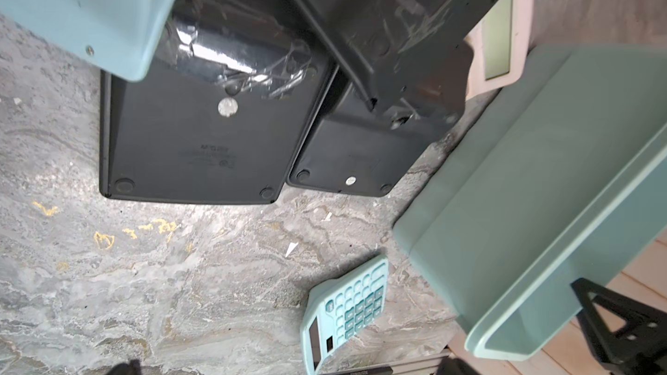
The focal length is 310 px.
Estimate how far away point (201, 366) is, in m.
0.358
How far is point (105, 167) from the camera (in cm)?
19.3
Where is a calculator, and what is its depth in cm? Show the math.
Location: (344, 307)
Opposite edges: (301, 344), (387, 261)
Size in the image = √((387 - 301)² + (344 - 261)²) = 120 px
Physical size ≈ 14.0 cm
Distance from the camera = focal length × physical size / size in the image = 310 × 14.0 / 120 = 36.2 cm
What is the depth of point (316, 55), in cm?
18.3
